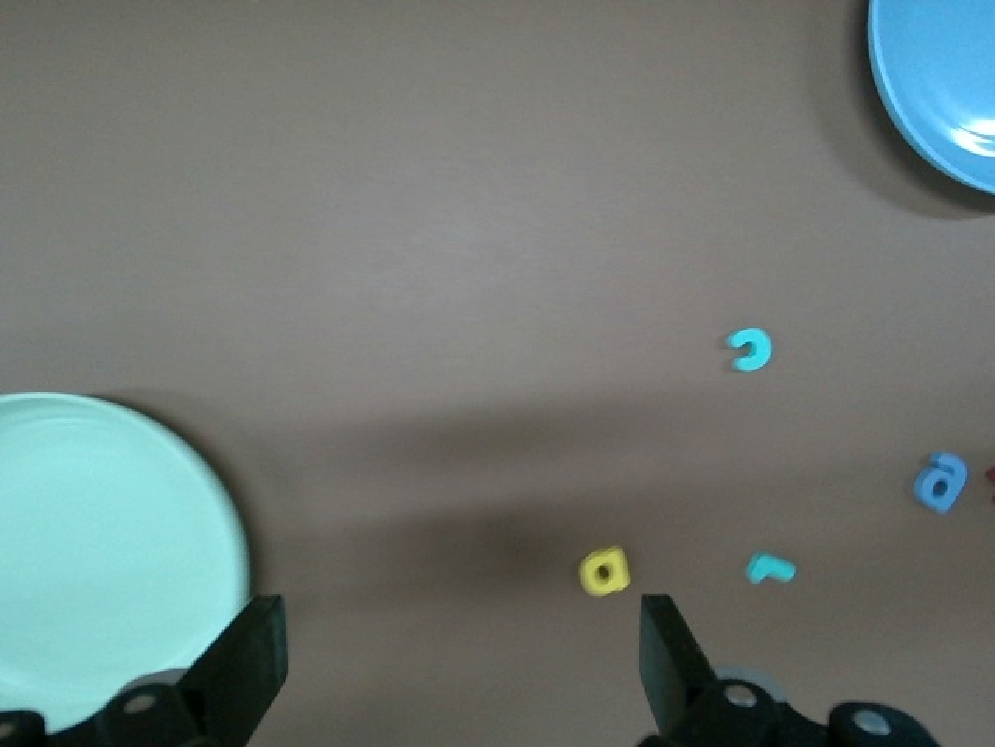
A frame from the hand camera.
The round shallow pale mint-green plate seen at <126, 553> lies roughly 0.269 m from the fingertips.
